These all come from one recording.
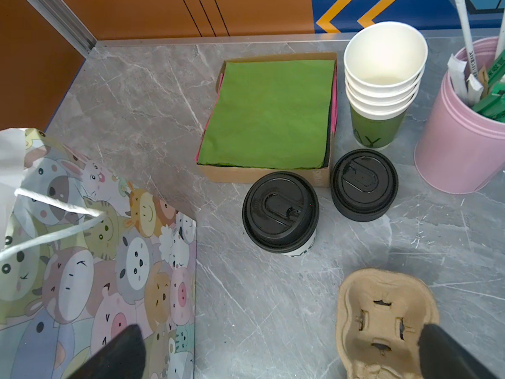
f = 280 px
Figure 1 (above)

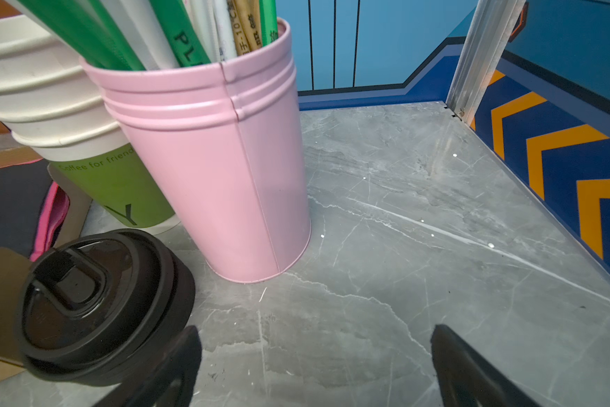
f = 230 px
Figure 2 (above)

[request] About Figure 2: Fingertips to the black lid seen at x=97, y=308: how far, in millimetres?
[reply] 142
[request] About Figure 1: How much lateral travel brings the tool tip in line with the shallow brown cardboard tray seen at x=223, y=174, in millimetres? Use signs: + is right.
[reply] -97
